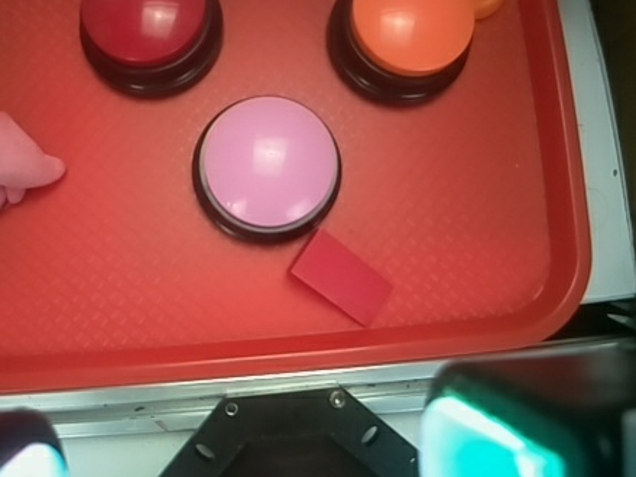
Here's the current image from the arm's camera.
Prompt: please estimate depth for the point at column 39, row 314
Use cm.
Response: 26.1

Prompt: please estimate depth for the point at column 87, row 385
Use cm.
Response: 25.3

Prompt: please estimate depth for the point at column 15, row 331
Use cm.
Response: 25.8

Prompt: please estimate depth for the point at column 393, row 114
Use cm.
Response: 30.8

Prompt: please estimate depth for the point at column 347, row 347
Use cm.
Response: 28.1

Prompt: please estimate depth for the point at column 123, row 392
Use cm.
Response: 26.6

